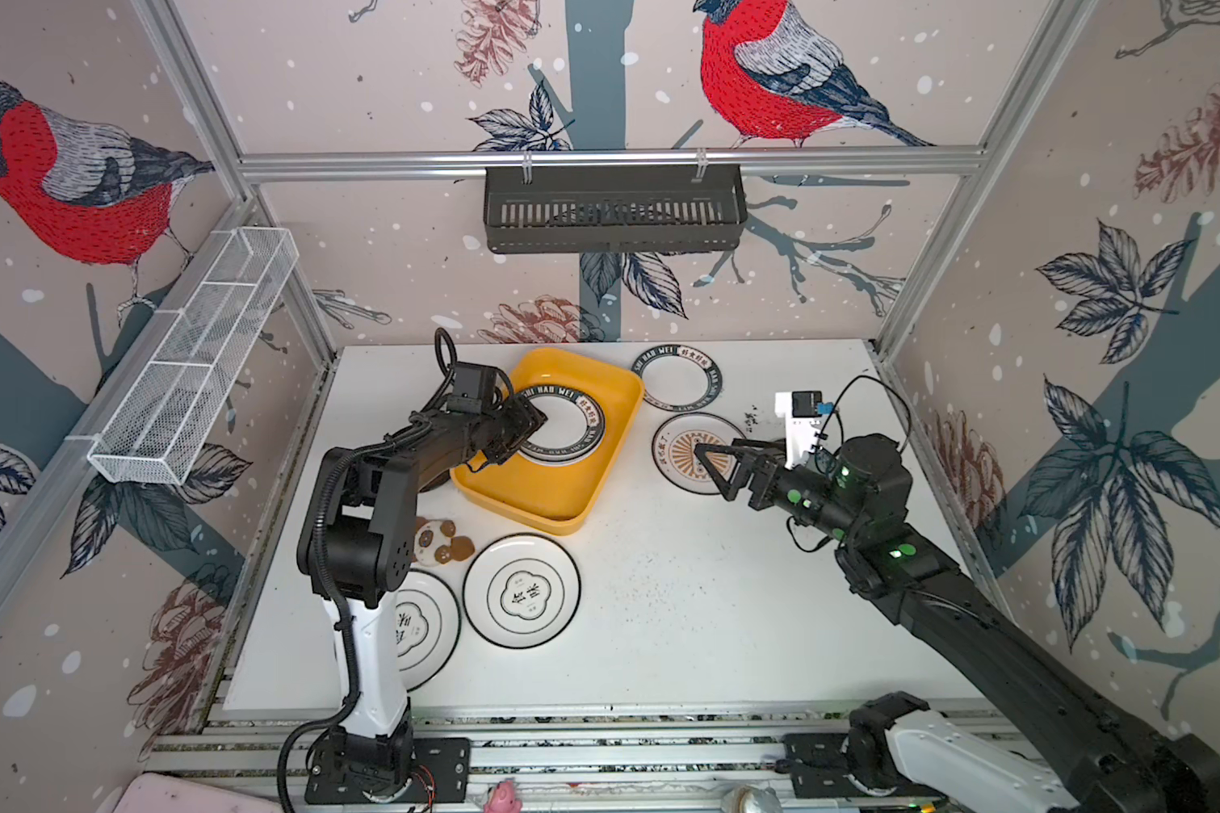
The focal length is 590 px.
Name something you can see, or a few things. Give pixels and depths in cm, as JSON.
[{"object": "white wire mesh shelf", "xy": [257, 261], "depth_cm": 93.9}, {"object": "black hanging wire basket", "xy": [699, 207], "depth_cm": 95.4}, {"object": "white flower plate black rim", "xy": [521, 590], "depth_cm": 89.4}]
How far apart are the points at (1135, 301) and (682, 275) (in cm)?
65.6
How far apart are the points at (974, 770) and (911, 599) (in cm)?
16.3
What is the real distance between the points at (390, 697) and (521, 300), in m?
0.760
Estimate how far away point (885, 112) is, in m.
0.912
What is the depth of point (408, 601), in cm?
88.3
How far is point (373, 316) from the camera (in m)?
1.205
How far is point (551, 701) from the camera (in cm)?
80.9
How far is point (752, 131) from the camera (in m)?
0.937
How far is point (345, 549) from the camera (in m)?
0.540
